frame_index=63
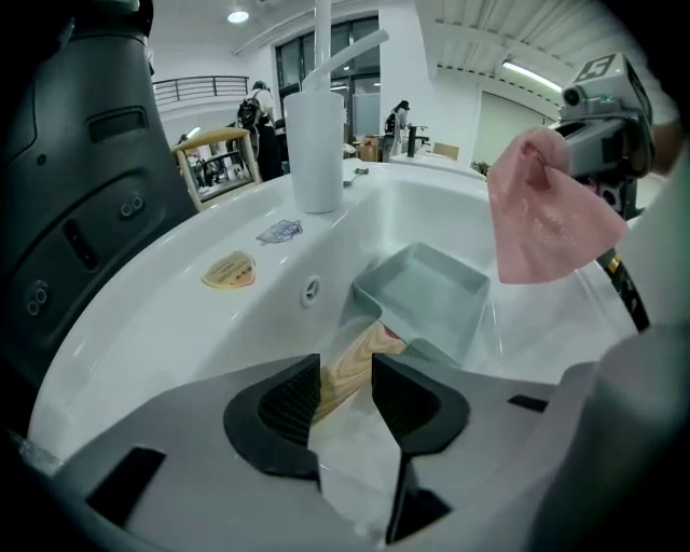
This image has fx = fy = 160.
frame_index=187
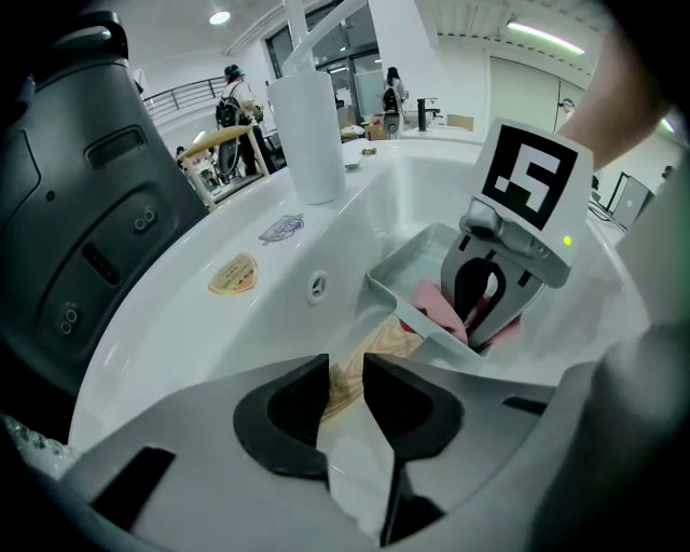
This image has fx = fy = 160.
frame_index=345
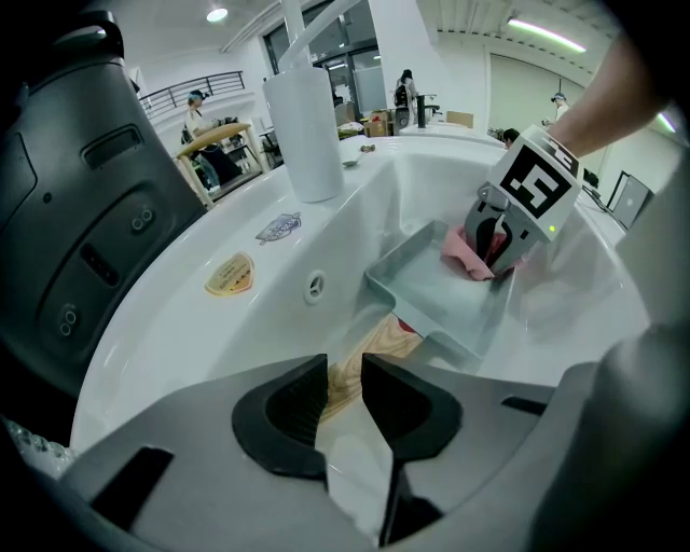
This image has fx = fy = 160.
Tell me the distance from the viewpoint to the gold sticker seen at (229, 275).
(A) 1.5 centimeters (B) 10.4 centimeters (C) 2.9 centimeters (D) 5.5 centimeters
(B) 10.4 centimeters
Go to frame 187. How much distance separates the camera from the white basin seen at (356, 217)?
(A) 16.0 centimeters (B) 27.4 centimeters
(A) 16.0 centimeters
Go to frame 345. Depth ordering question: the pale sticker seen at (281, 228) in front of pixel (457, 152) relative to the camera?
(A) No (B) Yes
(B) Yes
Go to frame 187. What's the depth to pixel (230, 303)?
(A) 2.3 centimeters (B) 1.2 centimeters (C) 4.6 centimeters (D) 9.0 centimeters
(D) 9.0 centimeters
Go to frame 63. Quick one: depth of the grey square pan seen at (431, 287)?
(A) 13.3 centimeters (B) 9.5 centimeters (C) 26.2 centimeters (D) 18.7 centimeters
(C) 26.2 centimeters
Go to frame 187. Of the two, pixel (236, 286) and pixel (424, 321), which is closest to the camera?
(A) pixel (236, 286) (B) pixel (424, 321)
(A) pixel (236, 286)
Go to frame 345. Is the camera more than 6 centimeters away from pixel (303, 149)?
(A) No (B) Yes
(B) Yes
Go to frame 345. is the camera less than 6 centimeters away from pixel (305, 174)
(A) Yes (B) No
(B) No
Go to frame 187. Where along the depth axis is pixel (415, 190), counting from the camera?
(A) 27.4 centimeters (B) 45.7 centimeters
(A) 27.4 centimeters
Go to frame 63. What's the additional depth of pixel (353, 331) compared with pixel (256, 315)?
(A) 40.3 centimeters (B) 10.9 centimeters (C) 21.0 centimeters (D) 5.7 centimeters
(B) 10.9 centimeters
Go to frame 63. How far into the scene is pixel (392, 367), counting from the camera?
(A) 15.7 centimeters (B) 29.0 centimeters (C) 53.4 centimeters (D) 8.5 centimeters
(D) 8.5 centimeters
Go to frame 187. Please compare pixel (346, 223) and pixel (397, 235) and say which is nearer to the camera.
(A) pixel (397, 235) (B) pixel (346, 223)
(B) pixel (346, 223)
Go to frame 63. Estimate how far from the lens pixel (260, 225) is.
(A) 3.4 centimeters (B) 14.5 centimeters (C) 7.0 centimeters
(B) 14.5 centimeters
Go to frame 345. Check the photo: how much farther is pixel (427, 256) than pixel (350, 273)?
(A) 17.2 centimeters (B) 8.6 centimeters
(B) 8.6 centimeters
